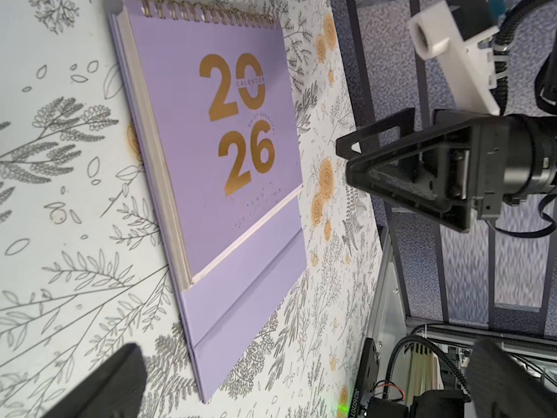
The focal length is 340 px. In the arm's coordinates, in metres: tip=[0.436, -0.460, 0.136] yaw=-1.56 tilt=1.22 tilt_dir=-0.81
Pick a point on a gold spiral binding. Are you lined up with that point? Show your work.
Gold spiral binding: pixel (161, 7)
Where the gripper would land if lowered straight down: (75, 320)
Gap right in the picture ≈ 0.017 m
Gap up in the picture ≈ 0.150 m
Picture right, in the arm's axes = (cos(yaw), sin(yaw)) = (cos(-1.56), sin(-1.56)) = (0.011, -1.000)
Picture up, in the arm's axes = (-sin(yaw), cos(yaw)) = (1.000, 0.011)
Move = gap right × picture right + gap up × picture up = 0.017 × (0.011, -1.000) + 0.150 × (1.000, 0.011) = (0.150, -0.015) m
Target = tip + move = (0.436, -0.460) + (0.150, -0.015) = (0.586, -0.475) m
Distance to move = √(0.150² + (-0.015)²) = 0.151 m
Lined up (within 0.02 m)? 0.151 ≥ 0.02, so no
